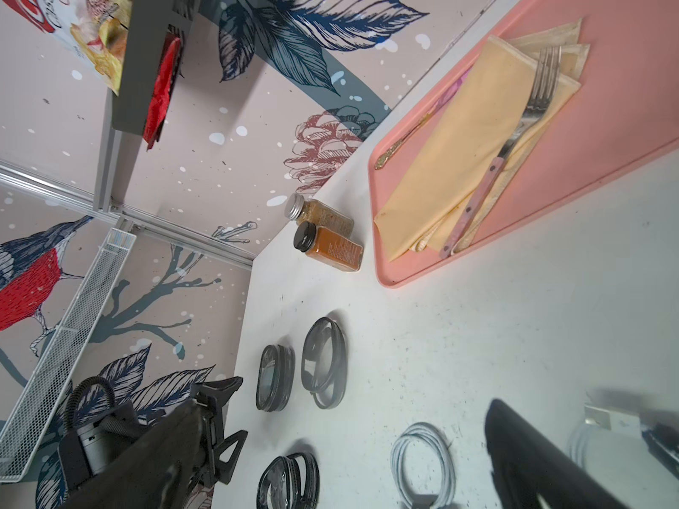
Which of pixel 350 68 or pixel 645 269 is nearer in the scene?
pixel 645 269

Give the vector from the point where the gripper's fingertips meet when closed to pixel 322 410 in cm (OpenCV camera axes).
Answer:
(-2.7, 16.5, 32.9)

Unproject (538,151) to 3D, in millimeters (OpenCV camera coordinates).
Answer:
(197, -96, 280)

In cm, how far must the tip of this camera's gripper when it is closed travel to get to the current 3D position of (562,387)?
20.8

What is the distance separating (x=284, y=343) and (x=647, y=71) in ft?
1.957

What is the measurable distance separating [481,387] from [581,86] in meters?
0.278

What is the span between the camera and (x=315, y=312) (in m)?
0.526

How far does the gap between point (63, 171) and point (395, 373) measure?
860 millimetres

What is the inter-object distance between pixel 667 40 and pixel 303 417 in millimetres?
562

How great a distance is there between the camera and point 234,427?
2.117ft

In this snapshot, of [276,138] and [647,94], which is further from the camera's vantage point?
[276,138]

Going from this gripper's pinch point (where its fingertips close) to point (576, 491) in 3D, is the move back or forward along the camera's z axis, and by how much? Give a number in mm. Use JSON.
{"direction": "back", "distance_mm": 35}

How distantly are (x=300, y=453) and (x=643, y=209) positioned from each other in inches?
18.00

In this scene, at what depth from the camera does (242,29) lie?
477mm

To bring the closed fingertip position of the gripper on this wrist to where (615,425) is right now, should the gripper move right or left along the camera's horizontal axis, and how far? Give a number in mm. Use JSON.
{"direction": "right", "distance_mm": 168}

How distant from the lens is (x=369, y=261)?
44.6cm

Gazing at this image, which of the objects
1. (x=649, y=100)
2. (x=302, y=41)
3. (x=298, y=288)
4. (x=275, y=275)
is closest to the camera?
(x=649, y=100)

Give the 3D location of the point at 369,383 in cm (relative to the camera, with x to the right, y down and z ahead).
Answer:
(3.8, 15.3, 36.7)

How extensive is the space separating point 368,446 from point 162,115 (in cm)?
50.7

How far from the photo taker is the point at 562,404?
0.690 feet

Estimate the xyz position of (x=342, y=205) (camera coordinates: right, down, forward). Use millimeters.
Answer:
(7, -92, 572)

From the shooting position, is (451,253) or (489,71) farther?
(489,71)

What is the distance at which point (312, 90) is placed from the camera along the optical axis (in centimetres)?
55.6

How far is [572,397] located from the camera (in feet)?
0.678

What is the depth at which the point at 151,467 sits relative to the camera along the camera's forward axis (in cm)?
7.3

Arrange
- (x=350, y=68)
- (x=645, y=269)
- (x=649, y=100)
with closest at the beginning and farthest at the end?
(x=645, y=269), (x=649, y=100), (x=350, y=68)

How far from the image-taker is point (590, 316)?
0.213m
